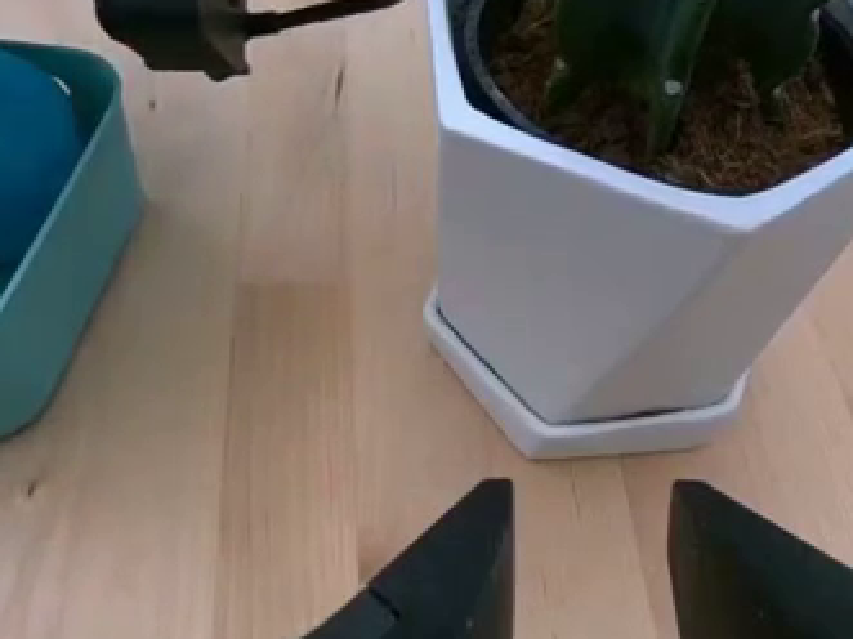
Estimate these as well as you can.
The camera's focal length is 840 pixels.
Relative to the gripper, the cactus seen at (676, 9) is on the right.
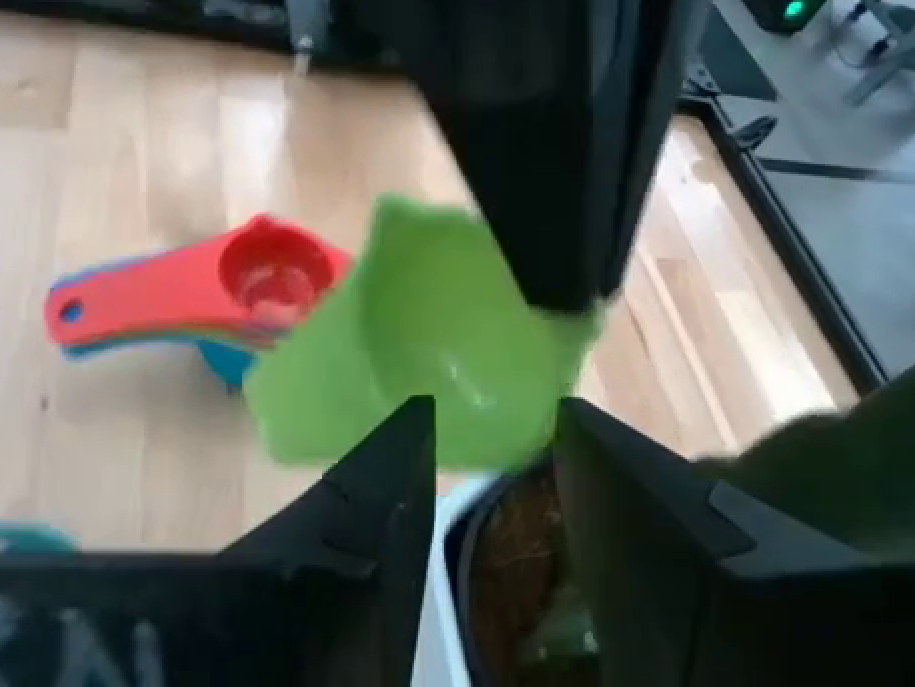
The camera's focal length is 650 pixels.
Relative to the gripper, the green measuring cup seen at (418, 338) is on the left.
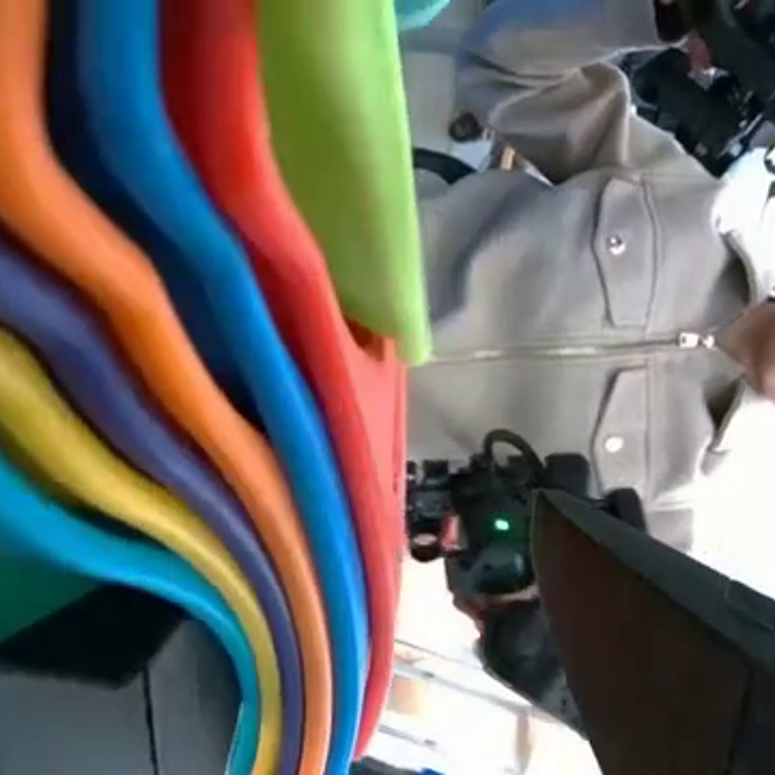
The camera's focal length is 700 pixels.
Relative to the gripper, the stacked coloured layers seen at (175, 431) is on the left.
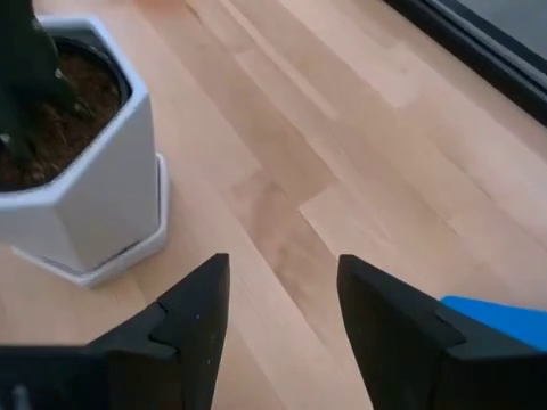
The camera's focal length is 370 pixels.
Relative to the gripper, the pot seen at (49, 216) is on the left.
